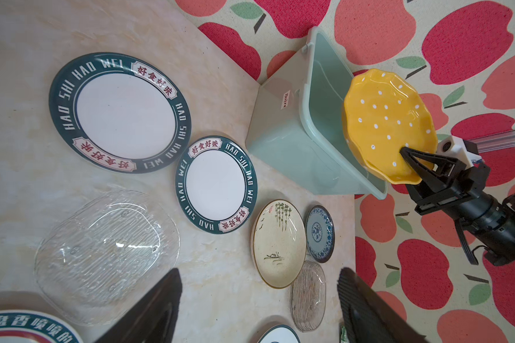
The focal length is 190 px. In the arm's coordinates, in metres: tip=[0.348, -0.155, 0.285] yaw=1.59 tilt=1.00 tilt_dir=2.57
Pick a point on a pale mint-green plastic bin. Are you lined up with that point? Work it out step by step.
Pale mint-green plastic bin: at (295, 138)
Going straight down, the gripper lands at: (138, 247)
Error right in the picture ≈ 0.197 m
Error up in the picture ≈ 0.173 m
Picture right, in the arm's axes = (cos(yaw), sin(yaw)) = (cos(1.59), sin(1.59)) = (-0.019, 1.000)
Picture up, in the arm's axes = (-sin(yaw), cos(yaw)) = (-1.000, -0.019)
Move = error right × picture right + error up × picture up = 0.197 × (-0.019, 1.000) + 0.173 × (-1.000, -0.019) = (-0.177, 0.194) m
Target = tip + move = (0.348, -0.155) + (-0.177, 0.194) = (0.171, 0.039) m
Length of the move = √((-0.177)² + 0.194²) = 0.263 m
Lined up (within 0.02 m)? 0.263 ≥ 0.02, so no
